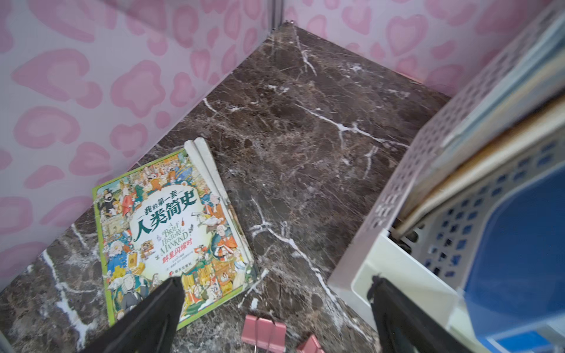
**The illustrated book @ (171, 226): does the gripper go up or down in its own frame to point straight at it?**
Down.

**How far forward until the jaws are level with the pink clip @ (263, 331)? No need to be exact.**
Approximately 7 centimeters.

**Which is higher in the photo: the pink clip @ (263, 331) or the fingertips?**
The fingertips are higher in the photo.

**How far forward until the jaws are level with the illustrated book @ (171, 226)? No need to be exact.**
Approximately 16 centimeters.

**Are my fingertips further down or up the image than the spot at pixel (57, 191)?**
In the image, the fingertips appear further down.

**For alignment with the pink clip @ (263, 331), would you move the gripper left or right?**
Left.

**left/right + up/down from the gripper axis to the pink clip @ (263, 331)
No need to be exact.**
1 centimeter to the left, 17 centimeters down.

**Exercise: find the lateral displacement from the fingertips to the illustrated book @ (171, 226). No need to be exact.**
15 centimeters to the left.

